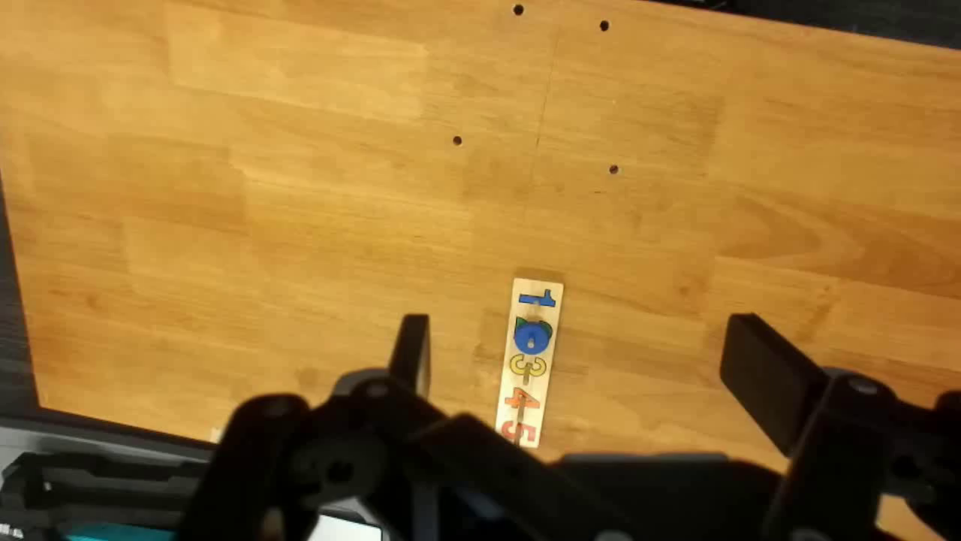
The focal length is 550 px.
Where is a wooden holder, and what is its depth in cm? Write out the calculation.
Location: (536, 382)
Edges: (503, 360), (551, 366)
Size in pixels = √((551 - 503)² + (366 - 360)²) = 48 px
True size ≈ 5.5 cm
Distance = focal length × true size / size in pixels = 550 × 5.5 / 48 = 63.0 cm
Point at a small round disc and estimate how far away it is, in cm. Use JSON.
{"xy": [521, 338], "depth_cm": 61.9}
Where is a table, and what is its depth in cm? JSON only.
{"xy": [301, 263], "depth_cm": 63.1}
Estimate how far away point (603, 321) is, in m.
0.603
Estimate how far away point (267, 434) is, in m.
0.097
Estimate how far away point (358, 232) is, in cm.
60.8
